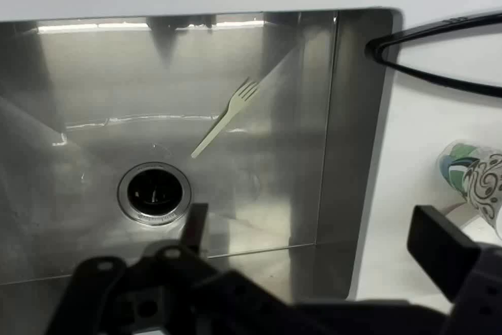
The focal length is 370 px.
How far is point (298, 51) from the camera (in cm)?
53.9
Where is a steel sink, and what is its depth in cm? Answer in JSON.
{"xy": [266, 173], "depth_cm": 62.6}
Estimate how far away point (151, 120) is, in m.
0.553
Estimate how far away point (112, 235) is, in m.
0.640
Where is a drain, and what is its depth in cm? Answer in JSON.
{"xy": [154, 193], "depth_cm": 61.6}
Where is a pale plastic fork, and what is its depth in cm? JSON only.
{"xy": [225, 117], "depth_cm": 56.5}
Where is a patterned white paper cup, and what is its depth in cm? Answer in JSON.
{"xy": [495, 186], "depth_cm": 37.4}
